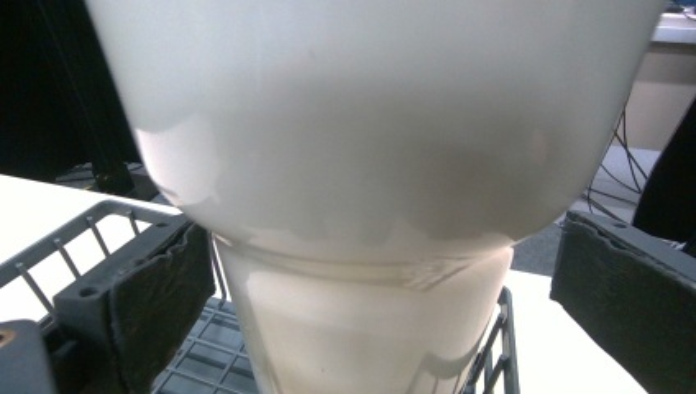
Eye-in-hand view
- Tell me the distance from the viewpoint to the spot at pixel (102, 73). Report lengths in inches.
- 45.9 inches
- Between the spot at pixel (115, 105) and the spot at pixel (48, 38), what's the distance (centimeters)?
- 25.4 centimeters
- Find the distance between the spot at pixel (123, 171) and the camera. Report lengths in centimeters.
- 134.5 centimeters
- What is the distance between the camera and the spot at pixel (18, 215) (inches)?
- 14.4 inches
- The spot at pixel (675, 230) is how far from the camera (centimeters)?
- 107.5 centimeters
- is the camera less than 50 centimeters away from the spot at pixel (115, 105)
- Nope
